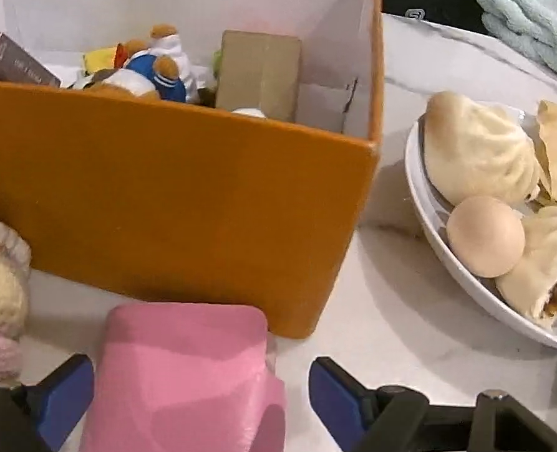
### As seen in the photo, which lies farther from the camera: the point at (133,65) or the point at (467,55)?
the point at (467,55)

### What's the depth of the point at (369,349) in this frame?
21.9 centimeters

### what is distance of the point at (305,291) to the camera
18.4 centimeters

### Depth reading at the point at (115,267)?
19.9 centimeters

